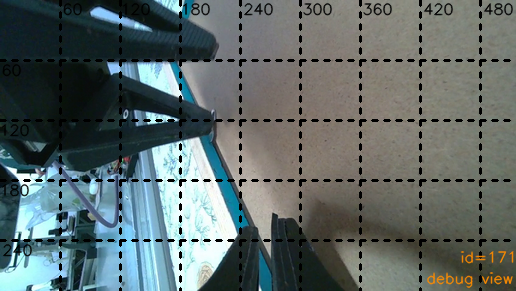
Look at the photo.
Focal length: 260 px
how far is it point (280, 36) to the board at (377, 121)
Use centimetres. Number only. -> 6.8
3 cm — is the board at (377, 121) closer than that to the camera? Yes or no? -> No
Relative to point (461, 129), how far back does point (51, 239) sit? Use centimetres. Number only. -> 265.8
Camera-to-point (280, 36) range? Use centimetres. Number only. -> 12.4
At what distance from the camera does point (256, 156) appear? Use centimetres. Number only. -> 13.3
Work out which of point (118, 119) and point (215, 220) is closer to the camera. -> point (118, 119)
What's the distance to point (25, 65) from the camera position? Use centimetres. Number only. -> 10.7
